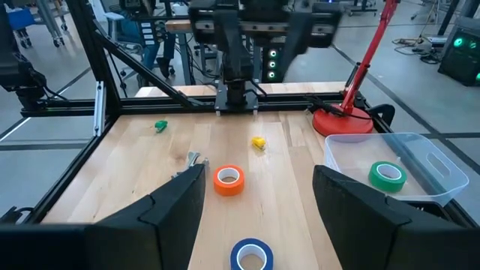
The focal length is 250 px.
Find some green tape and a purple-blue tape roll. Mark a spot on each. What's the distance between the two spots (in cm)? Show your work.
Green tape: pixel (387, 175), depth: about 46.9 cm
Purple-blue tape roll: pixel (250, 246), depth: about 36.1 cm
Offset across the image: about 28.2 cm
Depth offset = 46.9 - 36.1 = 10.8 cm
Straight-line distance = sqrt(offset across the image^2 + depth offset^2) = sqrt(28.2^2 + 10.8^2) = 30.2 cm
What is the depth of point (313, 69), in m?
3.035
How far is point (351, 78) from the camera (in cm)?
61.3
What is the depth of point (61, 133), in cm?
197.5
